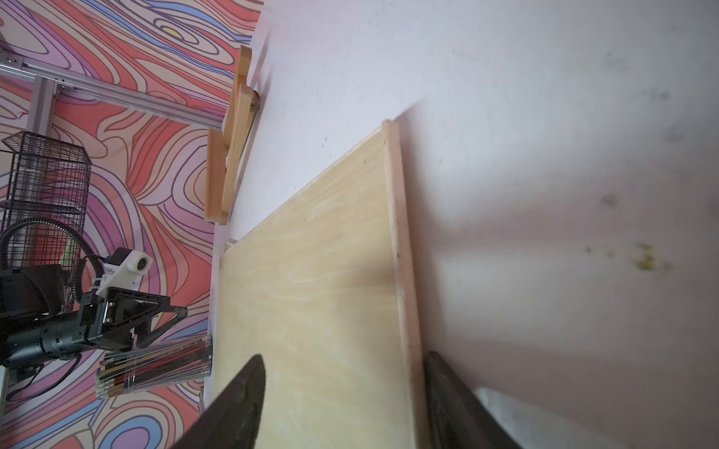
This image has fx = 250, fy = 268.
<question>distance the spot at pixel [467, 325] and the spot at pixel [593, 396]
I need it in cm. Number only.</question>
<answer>3.3</answer>
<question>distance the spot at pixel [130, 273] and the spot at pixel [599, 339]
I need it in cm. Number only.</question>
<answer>55.4</answer>
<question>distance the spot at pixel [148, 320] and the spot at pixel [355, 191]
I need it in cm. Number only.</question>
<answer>46.9</answer>
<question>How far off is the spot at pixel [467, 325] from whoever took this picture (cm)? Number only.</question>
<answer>8.9</answer>
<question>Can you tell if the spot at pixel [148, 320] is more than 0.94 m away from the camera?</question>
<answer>No.</answer>
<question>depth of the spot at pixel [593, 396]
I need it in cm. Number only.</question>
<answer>6.1</answer>
